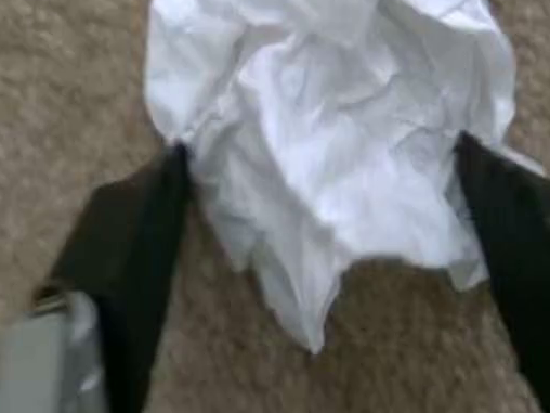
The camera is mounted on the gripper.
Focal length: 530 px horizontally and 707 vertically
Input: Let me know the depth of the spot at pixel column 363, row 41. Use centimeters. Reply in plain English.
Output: The spot at pixel column 363, row 41 has a depth from the camera of 11.6 centimeters.
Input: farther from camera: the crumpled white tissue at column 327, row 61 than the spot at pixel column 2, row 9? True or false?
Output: false
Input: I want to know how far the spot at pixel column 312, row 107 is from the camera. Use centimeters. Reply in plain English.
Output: The z-distance from the camera to the spot at pixel column 312, row 107 is 11.5 centimeters.
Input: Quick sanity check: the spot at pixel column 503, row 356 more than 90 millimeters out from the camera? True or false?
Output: true
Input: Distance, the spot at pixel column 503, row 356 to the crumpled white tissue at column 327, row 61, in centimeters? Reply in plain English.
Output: A straight line from the spot at pixel column 503, row 356 to the crumpled white tissue at column 327, row 61 would be 7.2 centimeters long.
